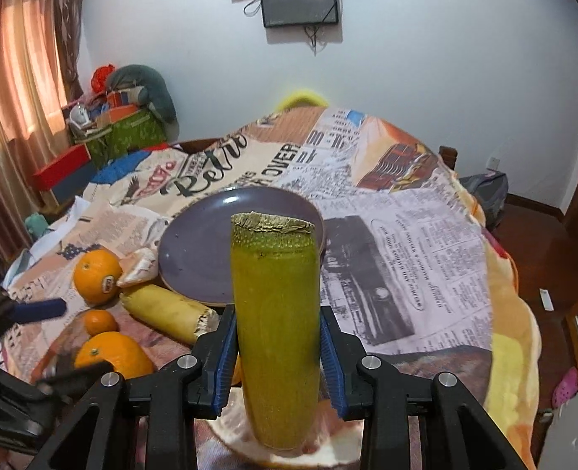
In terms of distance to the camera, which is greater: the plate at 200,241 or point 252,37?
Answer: Point 252,37 is further.
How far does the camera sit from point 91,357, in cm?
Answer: Maybe 13.0 centimetres.
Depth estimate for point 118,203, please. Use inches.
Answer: Roughly 16.7 inches.
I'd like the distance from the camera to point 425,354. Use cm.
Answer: Its depth is about 18.9 centimetres.
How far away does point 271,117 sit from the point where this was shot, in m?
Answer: It's 0.640 metres away.
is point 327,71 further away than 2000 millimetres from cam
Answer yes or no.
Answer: No
